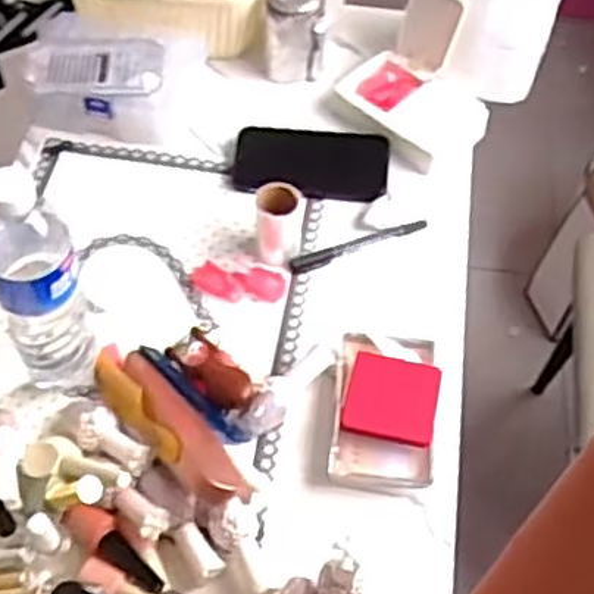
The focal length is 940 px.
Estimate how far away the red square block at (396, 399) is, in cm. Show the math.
Edge pixels: (343, 389), (436, 408)
Actual size across the view ≈ 7.6 cm
Size in pixels = √((436 - 343)² + (408 - 389)²) = 95 px
Distance from the camera = focal length × actual size / size in pixels = 940 × 7.6 / 95 = 75.2 cm
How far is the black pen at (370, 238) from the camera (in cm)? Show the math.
Edge pixels: (288, 268), (427, 222)
Actual size across the view ≈ 13.6 cm
Size in pixels = √((427 - 288)² + (268 - 222)²) = 146 px
Distance from the camera = focal length × actual size / size in pixels = 940 × 13.6 / 146 = 87.6 cm
